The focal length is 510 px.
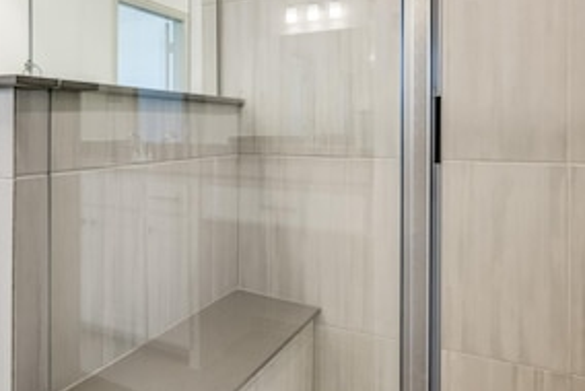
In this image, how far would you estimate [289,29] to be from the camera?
1275mm

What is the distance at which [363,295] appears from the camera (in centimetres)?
121

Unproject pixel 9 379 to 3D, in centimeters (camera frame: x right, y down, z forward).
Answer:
(-63, 41, 107)

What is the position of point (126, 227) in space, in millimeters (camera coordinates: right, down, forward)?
(-434, 82, 1280)

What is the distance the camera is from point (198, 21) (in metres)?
1.45

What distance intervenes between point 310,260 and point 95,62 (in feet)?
2.51

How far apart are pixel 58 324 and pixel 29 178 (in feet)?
1.18

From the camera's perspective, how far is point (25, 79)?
987mm

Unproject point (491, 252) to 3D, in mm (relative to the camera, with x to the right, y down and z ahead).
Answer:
(522, 142, 1611)

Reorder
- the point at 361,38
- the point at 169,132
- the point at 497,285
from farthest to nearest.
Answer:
the point at 497,285 > the point at 169,132 > the point at 361,38

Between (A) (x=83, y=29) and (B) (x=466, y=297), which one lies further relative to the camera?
(B) (x=466, y=297)

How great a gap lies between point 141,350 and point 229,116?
66 cm

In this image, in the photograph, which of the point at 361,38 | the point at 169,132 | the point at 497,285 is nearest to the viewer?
the point at 361,38

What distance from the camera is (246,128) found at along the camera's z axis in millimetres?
1362

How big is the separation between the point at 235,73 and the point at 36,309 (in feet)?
2.56

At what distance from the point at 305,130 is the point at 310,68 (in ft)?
0.49

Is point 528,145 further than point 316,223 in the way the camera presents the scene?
Yes

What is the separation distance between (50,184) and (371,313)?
76 cm

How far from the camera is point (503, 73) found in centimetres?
153

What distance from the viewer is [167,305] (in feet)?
4.49

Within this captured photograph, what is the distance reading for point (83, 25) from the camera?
1.36 meters

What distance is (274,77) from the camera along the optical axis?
1306mm

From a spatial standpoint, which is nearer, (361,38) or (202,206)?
(361,38)
